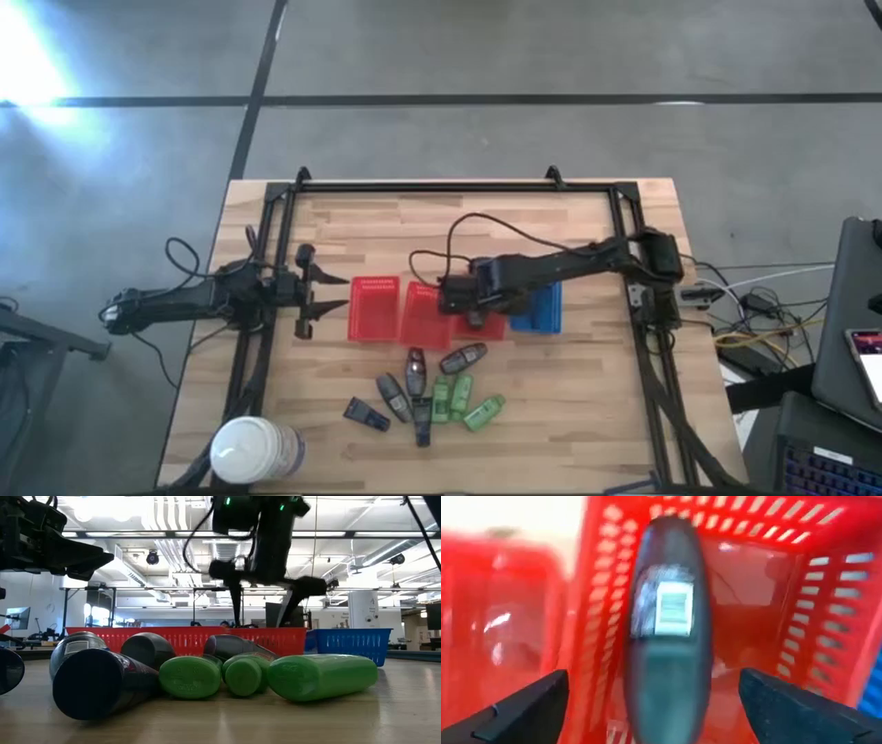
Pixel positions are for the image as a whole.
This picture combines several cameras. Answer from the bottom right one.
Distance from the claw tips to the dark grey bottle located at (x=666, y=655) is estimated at 2.2 cm.
